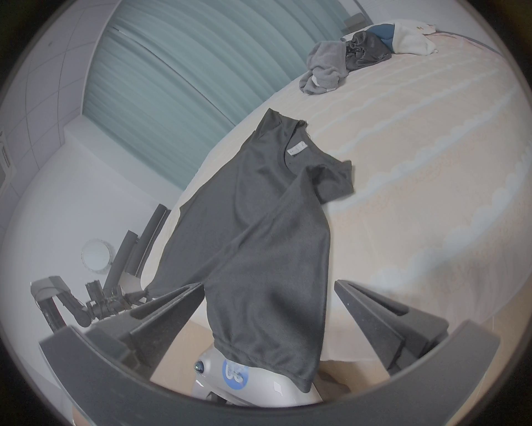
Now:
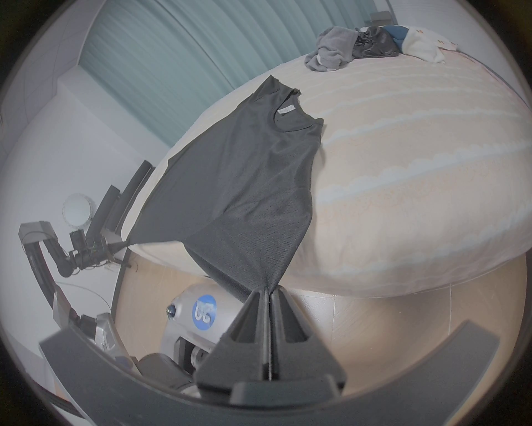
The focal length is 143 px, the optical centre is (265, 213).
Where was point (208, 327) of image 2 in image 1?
[241, 387]
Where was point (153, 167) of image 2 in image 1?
[168, 210]
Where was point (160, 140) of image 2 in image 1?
[170, 183]
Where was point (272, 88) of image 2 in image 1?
[274, 122]
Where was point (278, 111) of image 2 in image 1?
[288, 152]
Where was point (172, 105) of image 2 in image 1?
[179, 148]
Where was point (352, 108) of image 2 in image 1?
[379, 138]
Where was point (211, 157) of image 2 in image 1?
[222, 213]
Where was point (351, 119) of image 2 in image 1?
[384, 154]
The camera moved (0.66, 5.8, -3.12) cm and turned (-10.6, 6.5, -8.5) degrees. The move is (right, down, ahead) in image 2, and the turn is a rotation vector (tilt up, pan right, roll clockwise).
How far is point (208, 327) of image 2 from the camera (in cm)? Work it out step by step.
In image 1: (241, 387)
Lens distortion: too large to triangulate
Depth by eye ≈ 27.7 cm
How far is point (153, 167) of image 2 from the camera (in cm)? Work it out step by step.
In image 1: (168, 210)
Lens distortion: too large to triangulate
Depth by eye ≈ 189.8 cm
